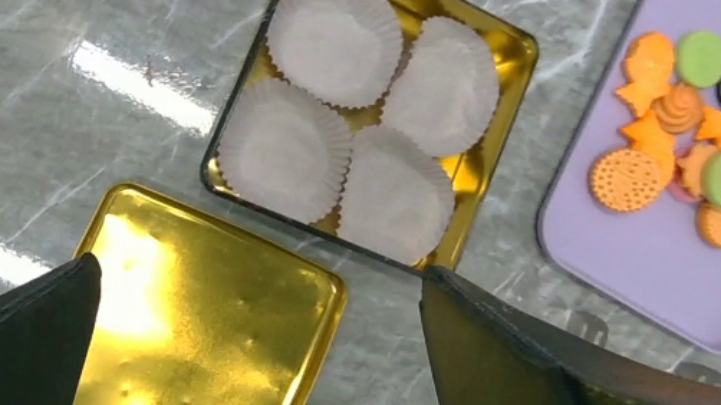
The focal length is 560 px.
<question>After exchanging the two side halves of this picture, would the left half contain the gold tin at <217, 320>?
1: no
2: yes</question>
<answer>1</answer>
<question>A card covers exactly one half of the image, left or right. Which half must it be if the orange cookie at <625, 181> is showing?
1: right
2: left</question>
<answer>2</answer>
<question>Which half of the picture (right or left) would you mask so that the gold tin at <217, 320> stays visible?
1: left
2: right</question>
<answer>2</answer>
